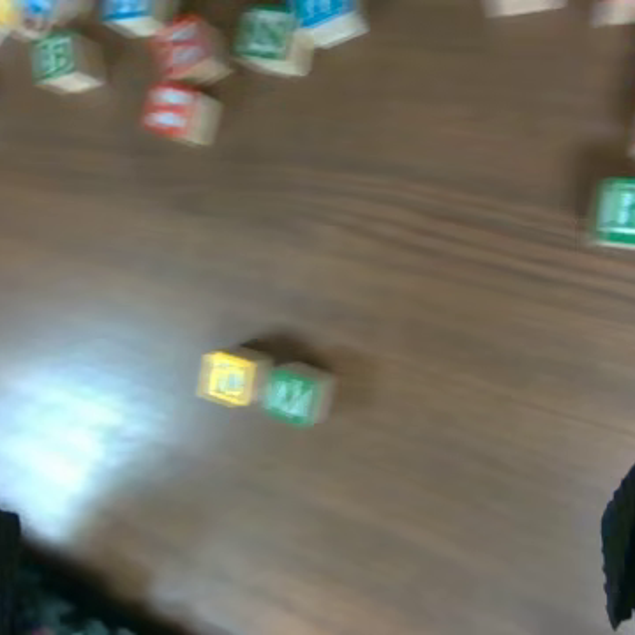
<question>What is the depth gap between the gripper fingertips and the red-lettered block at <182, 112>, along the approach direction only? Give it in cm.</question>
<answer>31.7 centimetres from the fingertips.</answer>
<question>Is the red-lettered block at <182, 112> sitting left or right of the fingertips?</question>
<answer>Left, that's it.</answer>
